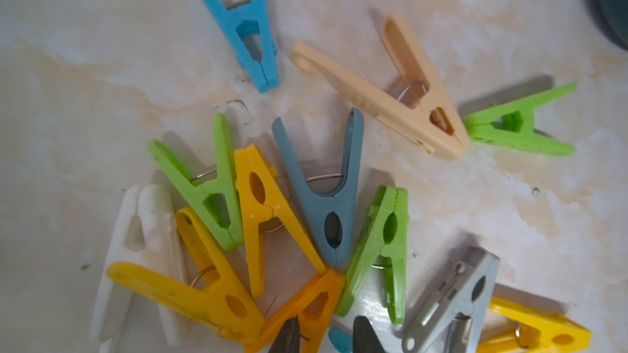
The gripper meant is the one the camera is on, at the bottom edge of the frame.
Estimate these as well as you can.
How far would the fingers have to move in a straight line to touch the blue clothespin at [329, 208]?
Approximately 1.9 inches.
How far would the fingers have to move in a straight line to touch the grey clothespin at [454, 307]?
Approximately 2.3 inches.
